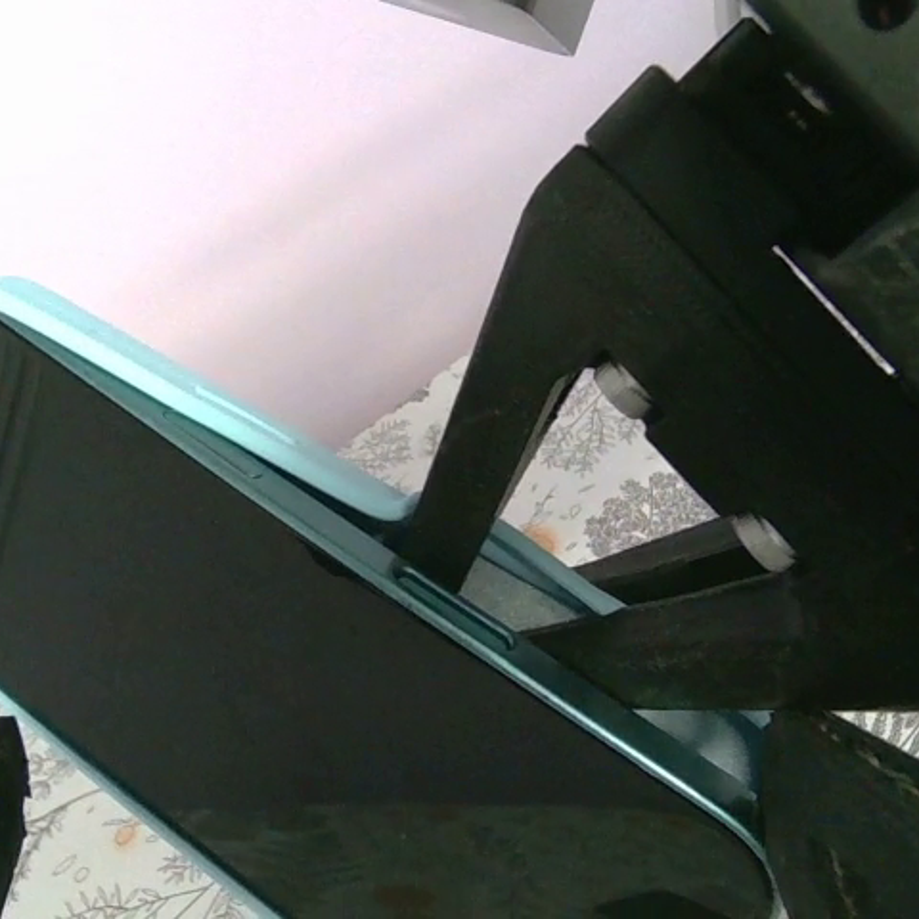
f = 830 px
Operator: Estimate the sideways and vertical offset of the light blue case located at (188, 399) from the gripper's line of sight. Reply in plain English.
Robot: Move 2.9 centimetres to the left and 2.8 centimetres up.
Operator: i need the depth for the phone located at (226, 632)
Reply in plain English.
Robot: That's 12.3 centimetres.
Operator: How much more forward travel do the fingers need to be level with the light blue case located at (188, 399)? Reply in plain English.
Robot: 4.0 centimetres in the pointing direction.
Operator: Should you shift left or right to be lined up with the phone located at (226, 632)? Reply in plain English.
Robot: Looks like left.
